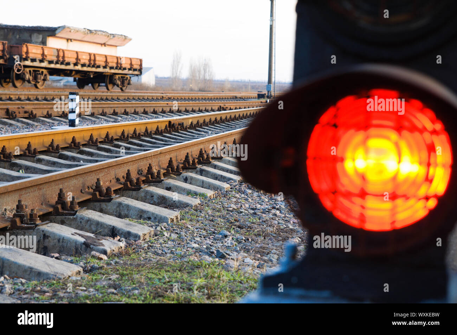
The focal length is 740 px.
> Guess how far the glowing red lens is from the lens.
Looks like 106.1 centimeters.
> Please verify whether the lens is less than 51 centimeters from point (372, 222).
No.
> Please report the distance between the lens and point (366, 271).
Estimated at 106.7 centimeters.
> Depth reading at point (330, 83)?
Its depth is about 105.0 centimeters.
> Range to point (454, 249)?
Its depth is about 107.8 centimeters.
